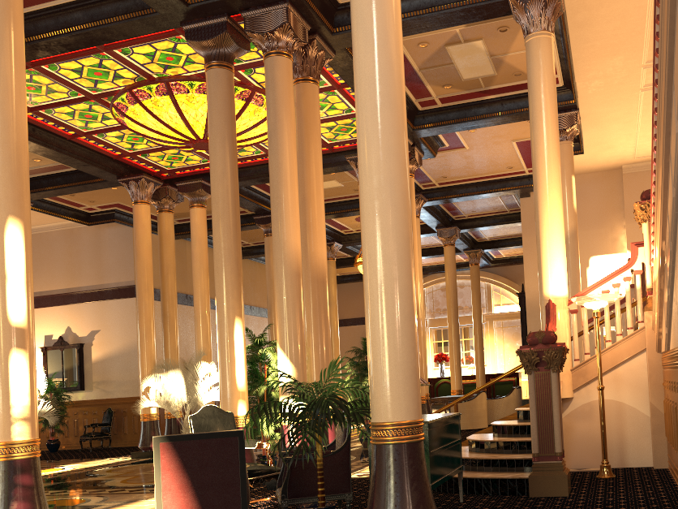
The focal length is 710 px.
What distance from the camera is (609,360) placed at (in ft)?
26.6

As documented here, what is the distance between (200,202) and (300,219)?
690 centimetres

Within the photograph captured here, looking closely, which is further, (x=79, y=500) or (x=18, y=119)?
(x=79, y=500)

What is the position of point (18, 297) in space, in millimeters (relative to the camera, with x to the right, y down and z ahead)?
(-2522, 367, 5958)

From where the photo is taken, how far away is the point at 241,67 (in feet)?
37.9

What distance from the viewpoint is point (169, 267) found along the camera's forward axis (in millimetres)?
16298

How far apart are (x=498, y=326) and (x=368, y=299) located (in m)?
25.5

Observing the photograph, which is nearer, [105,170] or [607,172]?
[105,170]

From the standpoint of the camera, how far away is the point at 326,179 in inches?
688

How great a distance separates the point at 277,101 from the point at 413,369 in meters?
5.43

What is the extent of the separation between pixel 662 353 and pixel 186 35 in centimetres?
712

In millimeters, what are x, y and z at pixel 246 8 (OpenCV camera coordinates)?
(-1124, -2956, 9413)

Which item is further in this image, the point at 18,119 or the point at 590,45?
the point at 590,45

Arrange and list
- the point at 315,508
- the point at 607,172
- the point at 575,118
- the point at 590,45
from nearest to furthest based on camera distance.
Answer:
the point at 315,508 < the point at 590,45 < the point at 575,118 < the point at 607,172

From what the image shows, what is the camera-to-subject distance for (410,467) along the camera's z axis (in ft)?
14.7

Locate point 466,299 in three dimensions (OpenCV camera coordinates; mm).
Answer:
(5505, 1915, 29954)

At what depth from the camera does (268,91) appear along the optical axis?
30.6 feet

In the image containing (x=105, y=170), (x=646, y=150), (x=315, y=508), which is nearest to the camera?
(x=315, y=508)

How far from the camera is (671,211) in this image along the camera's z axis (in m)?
5.59

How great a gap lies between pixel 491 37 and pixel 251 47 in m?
3.50

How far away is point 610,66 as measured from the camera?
12.1 meters

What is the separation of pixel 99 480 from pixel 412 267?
27.0 ft

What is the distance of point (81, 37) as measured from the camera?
33.0 feet
